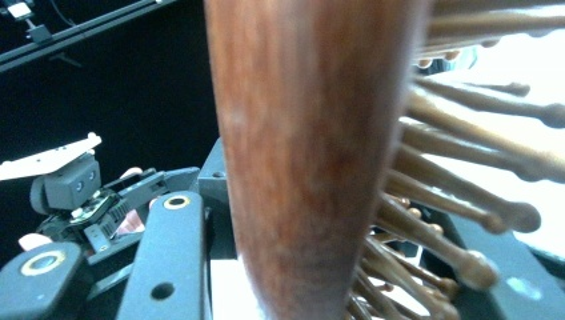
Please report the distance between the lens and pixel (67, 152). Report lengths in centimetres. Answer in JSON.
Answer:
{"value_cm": 25.1}
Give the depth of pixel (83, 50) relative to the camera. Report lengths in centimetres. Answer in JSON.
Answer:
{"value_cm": 95.2}
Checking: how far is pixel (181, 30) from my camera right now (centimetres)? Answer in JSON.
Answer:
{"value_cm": 108.0}
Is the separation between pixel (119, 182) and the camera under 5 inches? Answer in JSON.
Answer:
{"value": false}
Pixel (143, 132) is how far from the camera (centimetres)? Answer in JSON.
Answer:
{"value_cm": 114.6}
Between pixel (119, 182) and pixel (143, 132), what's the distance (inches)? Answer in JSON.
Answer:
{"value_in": 37.1}
